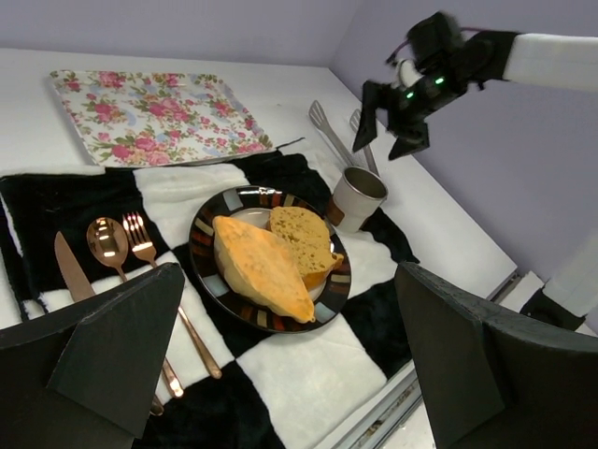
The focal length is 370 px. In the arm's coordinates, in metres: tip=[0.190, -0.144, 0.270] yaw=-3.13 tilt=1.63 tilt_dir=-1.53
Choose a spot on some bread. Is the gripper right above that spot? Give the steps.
Bread: at (254, 259)
Going straight down, the gripper lands at: (177, 426)
Offset right in the image ≈ 0.042 m
Offset up in the image ≈ 0.166 m
Image right, in the arm's axes = (cos(yaw), sin(yaw)) = (cos(-3.13), sin(-3.13)) = (-1.000, -0.012)
Image up, in the arm's axes = (-sin(yaw), cos(yaw)) = (0.012, -1.000)
Move = offset right × image right + offset up × image up = 0.042 × (-1.000, -0.012) + 0.166 × (0.012, -1.000) = (-0.040, -0.167) m
Goal = tip + move = (0.190, -0.144) + (-0.040, -0.167) = (0.150, -0.311) m
Distance to move = √((-0.040)² + (-0.167)²) = 0.172 m
Lined up (within 0.02 m)? 0.172 ≥ 0.02, so no
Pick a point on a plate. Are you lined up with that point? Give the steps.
Plate: at (248, 203)
Going straight down, the gripper lands at: (177, 426)
Offset right in the image ≈ 0.032 m
Offset up in the image ≈ 0.285 m
Image right, in the arm's axes = (cos(yaw), sin(yaw)) = (cos(-3.13), sin(-3.13)) = (-1.000, -0.012)
Image up, in the arm's axes = (-sin(yaw), cos(yaw)) = (0.012, -1.000)
Move = offset right × image right + offset up × image up = 0.032 × (-1.000, -0.012) + 0.285 × (0.012, -1.000) = (-0.029, -0.285) m
Goal = tip + move = (0.190, -0.144) + (-0.029, -0.285) = (0.161, -0.429) m
Distance to move = √((-0.029)² + (-0.285)²) = 0.286 m
Lined up (within 0.02 m)? 0.286 ≥ 0.02, so no
